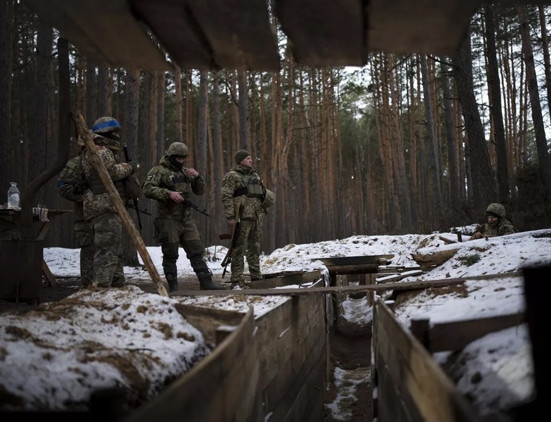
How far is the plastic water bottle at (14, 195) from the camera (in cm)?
668.0
